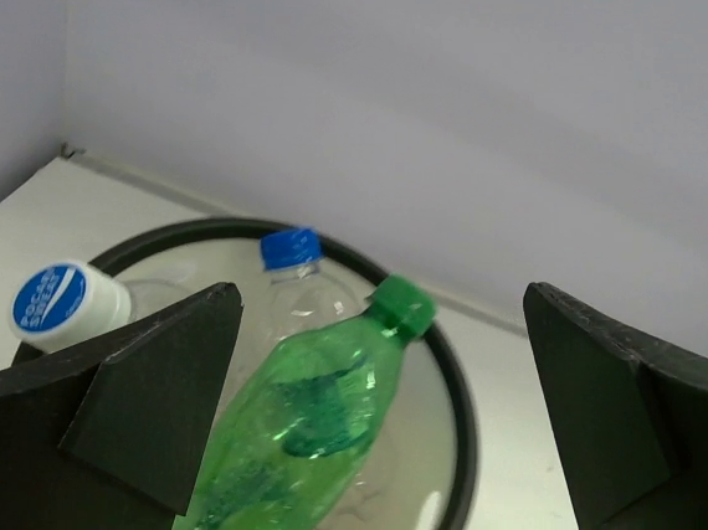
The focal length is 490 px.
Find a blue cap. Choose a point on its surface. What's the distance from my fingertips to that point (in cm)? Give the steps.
Where the fingertips would meet: at (379, 292), depth: about 14.9 cm
Blue cap: at (292, 251), depth: about 25.3 cm
Ahead = object depth - fingertip depth = 25.3 - 14.9 = 10.4 cm
Right of the fingertips: about -4.9 cm
Down from the fingertips: about -1.0 cm
Straight-line distance = sqrt(ahead^2 + right^2 + down^2) = sqrt(10.4^2 + (-4.9)^2 + (-1.0)^2) = 11.5 cm
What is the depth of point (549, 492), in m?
0.53
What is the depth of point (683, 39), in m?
0.49
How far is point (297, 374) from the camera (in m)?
0.22
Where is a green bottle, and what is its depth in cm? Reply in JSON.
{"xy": [308, 418], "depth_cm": 21.0}
